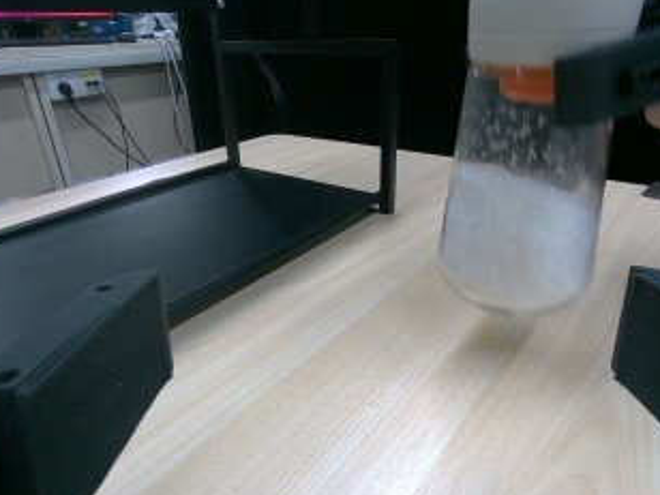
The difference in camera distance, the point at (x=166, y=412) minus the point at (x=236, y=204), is -0.19 m.
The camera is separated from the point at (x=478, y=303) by 0.18 m.
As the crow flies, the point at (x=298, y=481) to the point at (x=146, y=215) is 0.28 m.
